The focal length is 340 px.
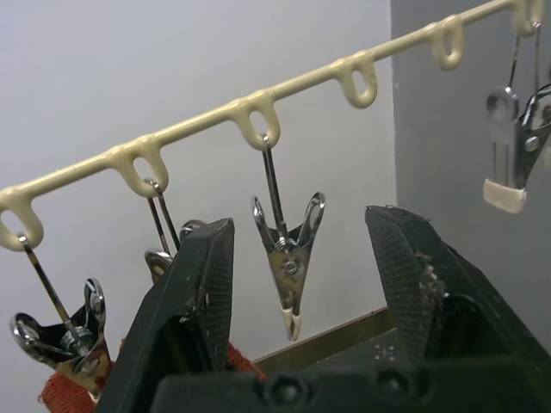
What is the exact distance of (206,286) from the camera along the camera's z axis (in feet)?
0.236

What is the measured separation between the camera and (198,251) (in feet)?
0.261

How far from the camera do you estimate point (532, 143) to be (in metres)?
0.152

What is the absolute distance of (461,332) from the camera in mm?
65

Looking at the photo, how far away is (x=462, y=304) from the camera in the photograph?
63 millimetres

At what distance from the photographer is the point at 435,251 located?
7.3cm

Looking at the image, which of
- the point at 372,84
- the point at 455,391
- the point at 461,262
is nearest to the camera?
the point at 455,391

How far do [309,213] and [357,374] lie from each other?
0.223 ft

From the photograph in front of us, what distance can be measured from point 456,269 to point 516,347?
0.016 m

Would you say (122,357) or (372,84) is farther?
(372,84)

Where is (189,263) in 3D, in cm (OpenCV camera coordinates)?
(-2.0, 1.3, 7.6)

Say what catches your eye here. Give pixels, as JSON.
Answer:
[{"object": "empty metal clip", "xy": [288, 263]}]

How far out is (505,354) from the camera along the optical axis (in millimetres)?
59

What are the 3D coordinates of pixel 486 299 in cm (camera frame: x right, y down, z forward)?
(3.9, 1.8, 6.3)

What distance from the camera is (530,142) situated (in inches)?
5.98

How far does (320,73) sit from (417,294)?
94 mm

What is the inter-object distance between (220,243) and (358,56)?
9.5 cm
